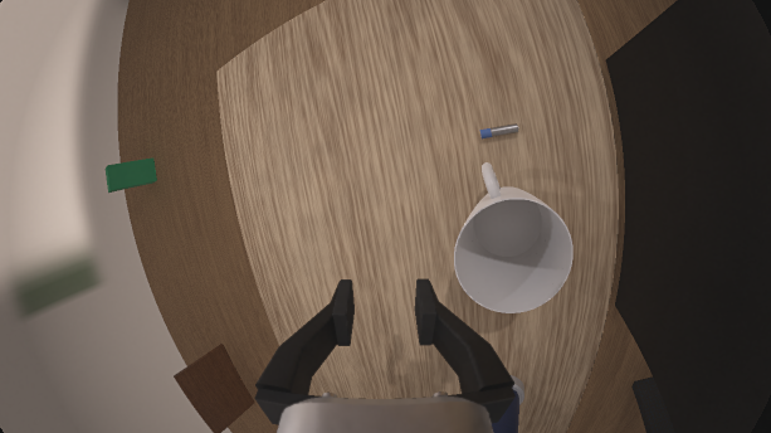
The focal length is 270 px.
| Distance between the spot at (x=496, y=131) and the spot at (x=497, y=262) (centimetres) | 14.8cm |
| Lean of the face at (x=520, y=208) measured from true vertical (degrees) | 90 degrees |
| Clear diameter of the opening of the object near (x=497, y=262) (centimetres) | 9.7cm |
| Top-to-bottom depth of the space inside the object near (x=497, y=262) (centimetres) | 11.1cm |
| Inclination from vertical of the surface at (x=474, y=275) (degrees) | 3 degrees |
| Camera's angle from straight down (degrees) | 26 degrees |
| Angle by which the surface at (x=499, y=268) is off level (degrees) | 86 degrees |
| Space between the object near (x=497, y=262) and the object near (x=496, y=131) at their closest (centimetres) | 4.2cm |
